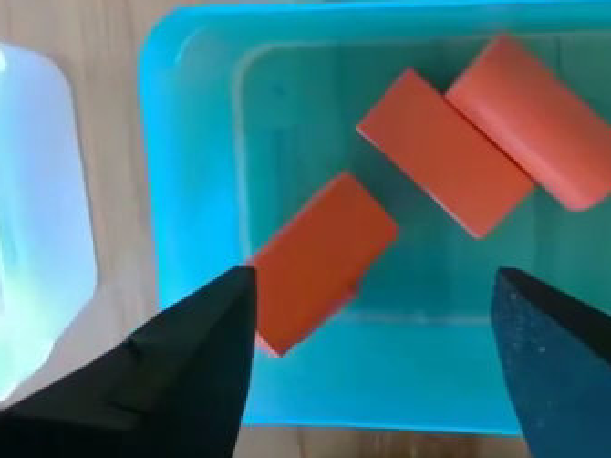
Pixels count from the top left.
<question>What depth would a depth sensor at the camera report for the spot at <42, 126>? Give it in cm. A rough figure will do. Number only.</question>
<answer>22</answer>
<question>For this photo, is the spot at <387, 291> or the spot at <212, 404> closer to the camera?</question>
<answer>spot at <212, 404></answer>
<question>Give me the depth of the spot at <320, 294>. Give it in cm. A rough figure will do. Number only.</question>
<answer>20</answer>
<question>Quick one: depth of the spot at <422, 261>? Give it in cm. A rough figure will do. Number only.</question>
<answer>24</answer>
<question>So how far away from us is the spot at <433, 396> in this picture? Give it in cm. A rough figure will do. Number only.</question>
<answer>19</answer>
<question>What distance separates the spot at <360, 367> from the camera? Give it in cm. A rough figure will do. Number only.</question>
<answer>21</answer>
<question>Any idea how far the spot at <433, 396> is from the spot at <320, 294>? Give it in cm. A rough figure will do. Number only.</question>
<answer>5</answer>
